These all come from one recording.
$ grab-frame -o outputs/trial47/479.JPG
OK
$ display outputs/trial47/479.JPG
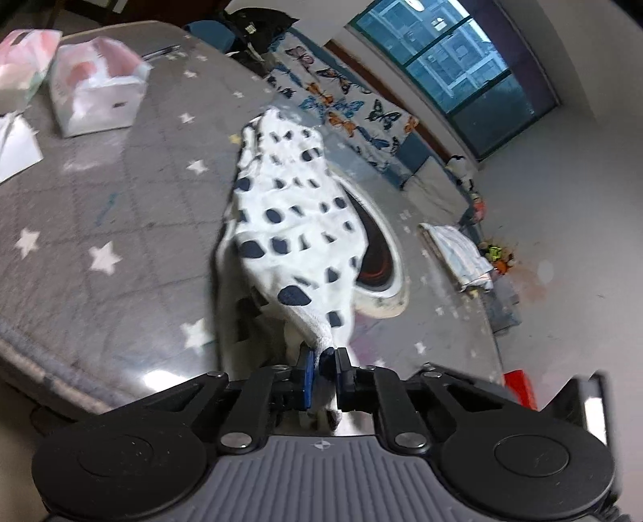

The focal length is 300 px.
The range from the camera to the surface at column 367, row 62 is 6.8 feet.
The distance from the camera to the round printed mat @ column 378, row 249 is 1.6 feet.
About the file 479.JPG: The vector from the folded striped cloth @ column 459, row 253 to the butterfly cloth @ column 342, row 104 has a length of 5.0 feet.
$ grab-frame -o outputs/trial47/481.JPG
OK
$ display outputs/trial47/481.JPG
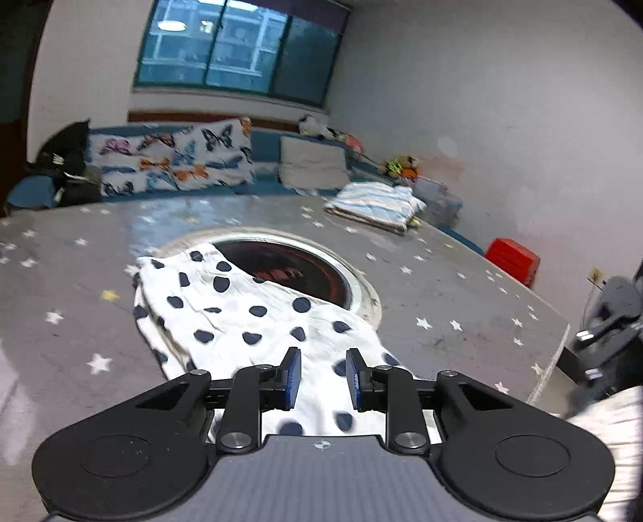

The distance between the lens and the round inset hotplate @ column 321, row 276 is 1.4 feet.
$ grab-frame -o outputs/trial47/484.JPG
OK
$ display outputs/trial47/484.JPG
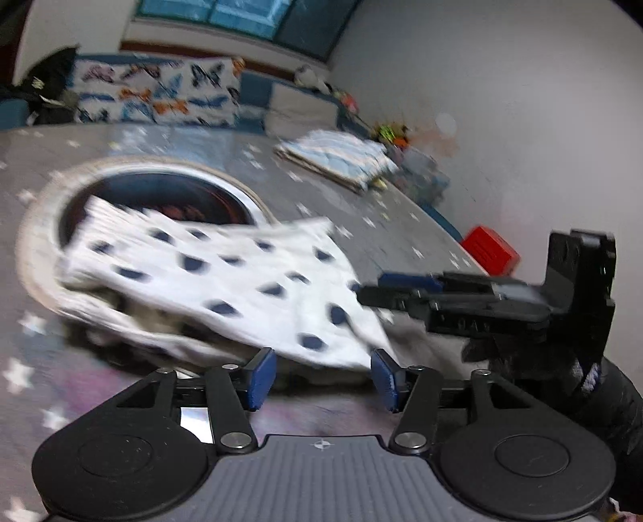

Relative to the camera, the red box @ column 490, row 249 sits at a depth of 4.6 feet.
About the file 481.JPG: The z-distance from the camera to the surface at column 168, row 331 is 0.8 feet.
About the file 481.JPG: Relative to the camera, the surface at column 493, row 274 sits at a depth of 2.0 feet.
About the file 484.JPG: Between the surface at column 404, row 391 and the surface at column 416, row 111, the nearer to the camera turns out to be the surface at column 404, row 391.
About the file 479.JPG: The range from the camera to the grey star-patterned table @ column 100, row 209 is 0.6 feet.
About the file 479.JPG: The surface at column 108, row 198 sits 0.6 feet from the camera.
